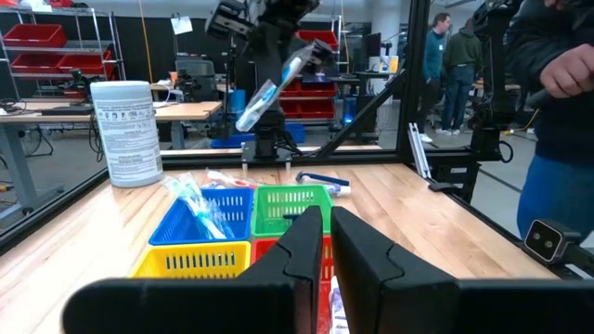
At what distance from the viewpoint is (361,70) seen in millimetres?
3618

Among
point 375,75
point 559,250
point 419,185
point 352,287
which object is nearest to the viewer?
point 352,287

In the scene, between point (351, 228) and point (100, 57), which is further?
point (100, 57)

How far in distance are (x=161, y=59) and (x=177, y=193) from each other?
4.181 m

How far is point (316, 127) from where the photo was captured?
430.1 centimetres

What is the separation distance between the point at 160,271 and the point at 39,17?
4899 millimetres

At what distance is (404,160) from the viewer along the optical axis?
789 millimetres

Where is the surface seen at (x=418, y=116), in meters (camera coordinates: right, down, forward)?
(0.300, -0.137, 0.759)

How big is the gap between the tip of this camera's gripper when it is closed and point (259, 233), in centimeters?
29.8

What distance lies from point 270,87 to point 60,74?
4275 millimetres

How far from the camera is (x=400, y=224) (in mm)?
494

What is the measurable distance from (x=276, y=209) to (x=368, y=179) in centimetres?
27.1

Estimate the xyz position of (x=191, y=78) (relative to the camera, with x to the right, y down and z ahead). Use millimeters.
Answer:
(-901, -770, 2501)

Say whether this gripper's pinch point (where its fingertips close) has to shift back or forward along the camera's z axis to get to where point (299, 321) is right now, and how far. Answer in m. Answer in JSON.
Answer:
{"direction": "back", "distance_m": 0.069}

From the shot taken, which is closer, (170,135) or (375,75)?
(170,135)

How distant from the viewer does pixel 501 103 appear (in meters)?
0.733

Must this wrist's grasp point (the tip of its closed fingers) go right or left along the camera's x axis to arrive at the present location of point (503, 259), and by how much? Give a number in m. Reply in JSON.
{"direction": "right", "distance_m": 0.267}

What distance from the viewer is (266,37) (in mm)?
386

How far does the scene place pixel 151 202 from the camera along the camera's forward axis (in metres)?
0.561

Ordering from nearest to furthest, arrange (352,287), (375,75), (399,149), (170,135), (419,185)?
(352,287), (419,185), (399,149), (170,135), (375,75)

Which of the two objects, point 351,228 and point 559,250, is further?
point 559,250

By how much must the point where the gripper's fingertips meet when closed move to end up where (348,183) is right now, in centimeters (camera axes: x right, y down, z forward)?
(9.4, 0.8, 52.9)

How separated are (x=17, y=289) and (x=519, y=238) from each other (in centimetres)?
66.1

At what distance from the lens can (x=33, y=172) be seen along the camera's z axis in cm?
304.7

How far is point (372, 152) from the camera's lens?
2.671 ft

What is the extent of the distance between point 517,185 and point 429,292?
3495mm

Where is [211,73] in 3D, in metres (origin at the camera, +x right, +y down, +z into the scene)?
(-0.988, -1.083, 3.353)
